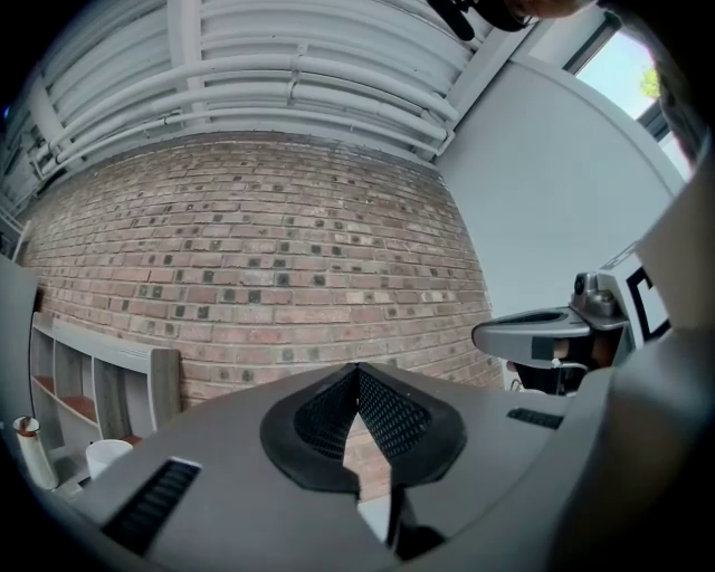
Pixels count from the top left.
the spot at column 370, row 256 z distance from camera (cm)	64.7
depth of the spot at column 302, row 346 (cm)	46.7
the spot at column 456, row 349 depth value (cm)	63.5
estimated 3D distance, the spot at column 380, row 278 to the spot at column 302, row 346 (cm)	36.1
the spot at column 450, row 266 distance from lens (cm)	78.7
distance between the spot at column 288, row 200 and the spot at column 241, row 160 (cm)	39.1
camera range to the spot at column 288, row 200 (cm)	62.1
